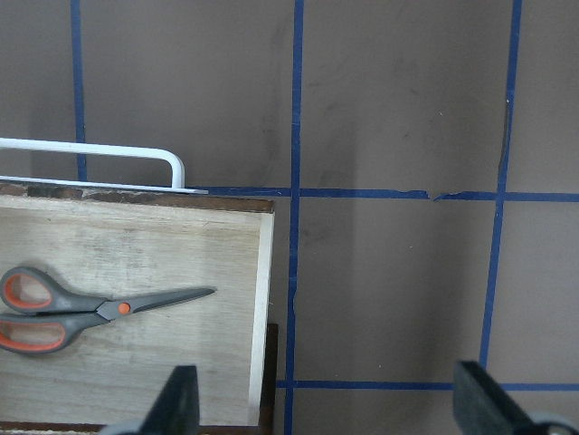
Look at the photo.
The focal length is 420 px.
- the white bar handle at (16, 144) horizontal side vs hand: left
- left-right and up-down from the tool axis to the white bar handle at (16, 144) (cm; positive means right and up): -23.2, 10.1
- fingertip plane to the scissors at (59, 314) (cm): 20.1
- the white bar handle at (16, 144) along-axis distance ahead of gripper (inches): 7.2
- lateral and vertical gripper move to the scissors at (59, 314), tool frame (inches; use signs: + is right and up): -8.4, -1.8
